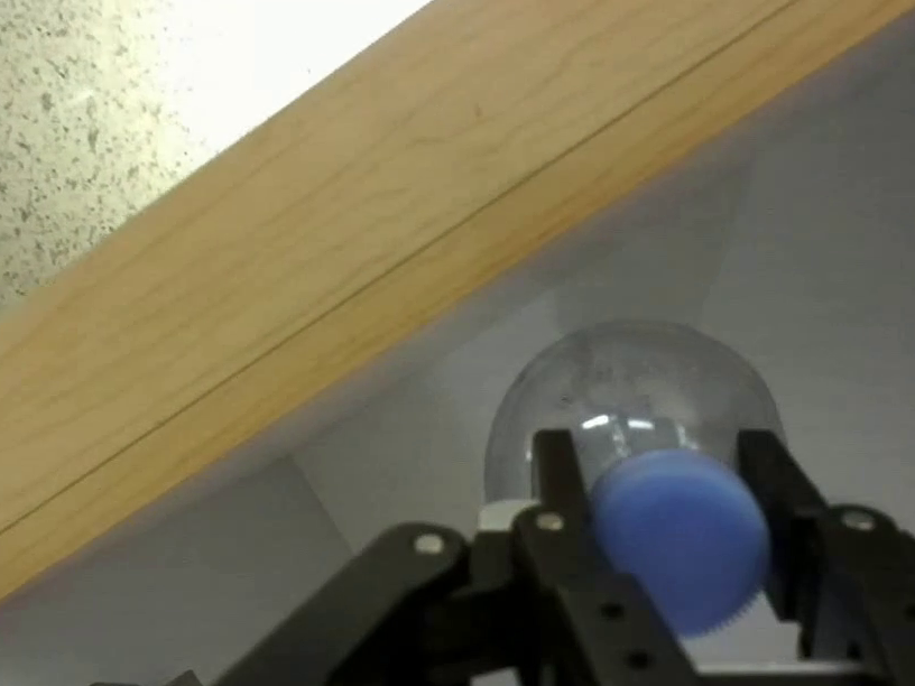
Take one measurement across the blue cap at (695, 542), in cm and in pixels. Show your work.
Physical span ≈ 3.3 cm
Edge pixels: (620, 462), (750, 601)
Apparent span = sqrt((750 - 620)^2 + (601 - 462)^2) = 190 px
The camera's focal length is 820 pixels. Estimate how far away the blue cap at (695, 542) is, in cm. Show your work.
Distance from the camera = focal length * physical span / apparent span = 820 * 3.3 / 190 = 14.2 cm
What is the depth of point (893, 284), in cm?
45.6
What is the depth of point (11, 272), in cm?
53.4
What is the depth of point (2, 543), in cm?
24.1
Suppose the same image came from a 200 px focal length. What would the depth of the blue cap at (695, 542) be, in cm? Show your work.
Distance from the camera = focal length * physical span / apparent span = 200 * 3.3 / 190 = 3.5 cm
